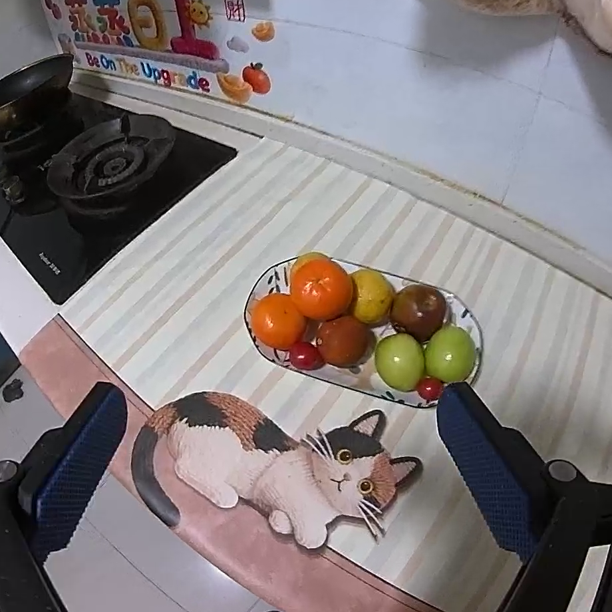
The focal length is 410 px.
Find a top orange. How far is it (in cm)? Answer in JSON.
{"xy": [322, 288], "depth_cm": 40.8}
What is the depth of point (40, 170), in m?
0.747
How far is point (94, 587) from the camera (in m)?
0.850
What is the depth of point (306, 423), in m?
0.415
